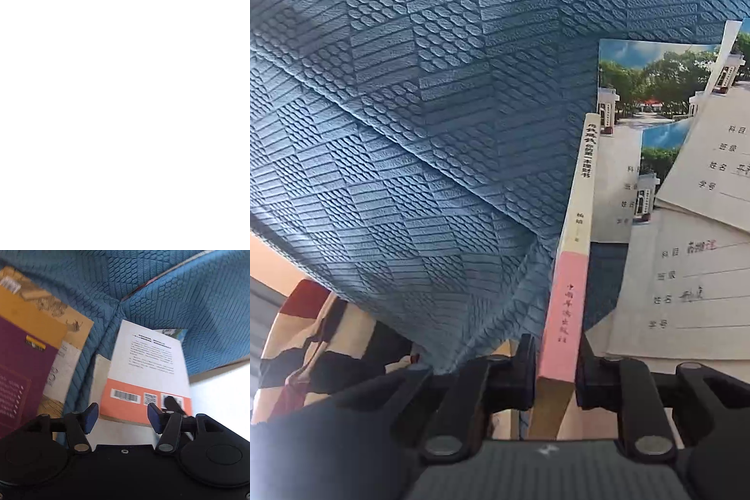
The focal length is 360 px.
(1) What distance is there between the spot at (512, 79) and the spot at (554, 120)?
1: 10.6 cm
2: 5.2 cm
Solution: 2
(2) Which is nearer to us in this shot, the spot at (441, 270) or the blue textured fabric at (389, 117)?
1: the blue textured fabric at (389, 117)
2: the spot at (441, 270)
Solution: 1
(3) Can you estimate how far the blue textured fabric at (389, 117) is from the spot at (325, 58)?
1: 4.7 cm
2: 1.2 cm
3: 9.2 cm
4: 2.4 cm
Solution: 3
(4) Could you work out the distance between the spot at (589, 371) and the spot at (441, 270)?
1: 21.0 cm
2: 38.8 cm
Solution: 2
(5) Estimate the camera's range to the spot at (325, 58).
1: 27.4 cm
2: 103.4 cm
3: 53.3 cm
Solution: 1
(6) closer to camera: the spot at (589, 371) or the spot at (323, 53)?
1: the spot at (323, 53)
2: the spot at (589, 371)
Solution: 2
